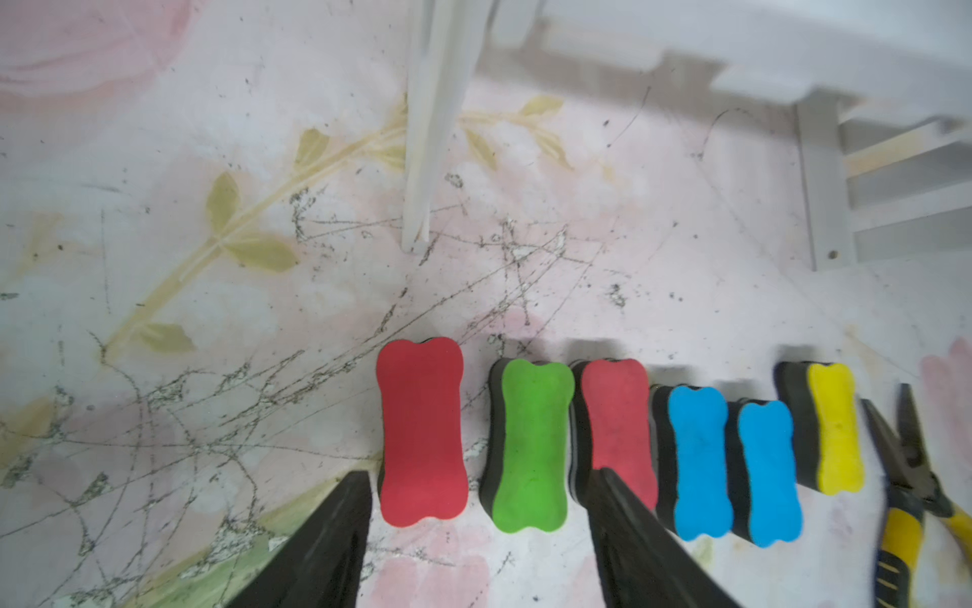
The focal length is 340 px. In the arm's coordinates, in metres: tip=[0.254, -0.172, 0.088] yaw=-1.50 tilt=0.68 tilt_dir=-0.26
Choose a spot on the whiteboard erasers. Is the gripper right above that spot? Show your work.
Whiteboard erasers: pixel (531, 447)
Where the gripper would land: (448, 443)
Gap right in the image ≈ 0.038 m
Gap up in the image ≈ -0.004 m
Image right, in the arm's axes = (cos(yaw), sin(yaw)) = (cos(-1.50), sin(-1.50)) = (0.071, -0.997)
Image up, in the arm's axes = (-sin(yaw), cos(yaw)) = (0.997, 0.071)
Move = gap right × image right + gap up × image up = 0.038 × (0.071, -0.997) + (-0.004) × (0.997, 0.071) = (-0.001, -0.038) m
Goal = tip + move = (0.254, -0.172) + (-0.001, -0.038) = (0.253, -0.210) m
Length of the move = √((-0.001)² + (-0.038)²) = 0.038 m
Lined up (within 0.02 m)? 0.038 ≥ 0.02, so no
